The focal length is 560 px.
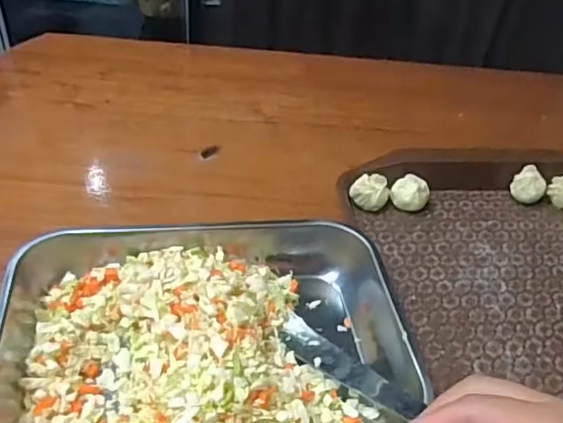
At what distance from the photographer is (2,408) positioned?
1.046 feet

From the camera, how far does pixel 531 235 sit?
0.502 meters

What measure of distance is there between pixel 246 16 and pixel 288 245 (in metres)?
1.079

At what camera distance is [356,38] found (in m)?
1.447

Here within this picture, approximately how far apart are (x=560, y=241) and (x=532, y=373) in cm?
16.1

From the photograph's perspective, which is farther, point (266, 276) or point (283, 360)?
point (266, 276)

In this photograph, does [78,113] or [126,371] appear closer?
[126,371]

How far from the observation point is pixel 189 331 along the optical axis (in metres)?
0.353

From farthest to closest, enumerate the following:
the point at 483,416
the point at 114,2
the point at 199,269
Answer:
the point at 114,2, the point at 199,269, the point at 483,416

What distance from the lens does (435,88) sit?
70.5 centimetres

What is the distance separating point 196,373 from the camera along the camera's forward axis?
33.0 centimetres

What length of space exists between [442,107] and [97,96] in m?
0.394

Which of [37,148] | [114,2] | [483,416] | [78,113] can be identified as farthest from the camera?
[114,2]

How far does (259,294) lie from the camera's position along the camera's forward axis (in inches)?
15.75

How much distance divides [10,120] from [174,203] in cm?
20.7

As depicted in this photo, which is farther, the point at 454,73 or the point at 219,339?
the point at 454,73

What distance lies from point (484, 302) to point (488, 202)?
137 mm

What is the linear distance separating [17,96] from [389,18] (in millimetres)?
1044

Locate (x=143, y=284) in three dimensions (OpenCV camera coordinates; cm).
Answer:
(-9.5, 5.2, 38.7)

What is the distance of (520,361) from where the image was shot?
39.0cm

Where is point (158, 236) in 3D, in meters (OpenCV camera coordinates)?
(-0.093, 0.020, 0.427)

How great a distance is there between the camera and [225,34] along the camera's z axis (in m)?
1.442

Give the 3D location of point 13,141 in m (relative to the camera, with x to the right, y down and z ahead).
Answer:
(-0.255, -0.065, 0.542)
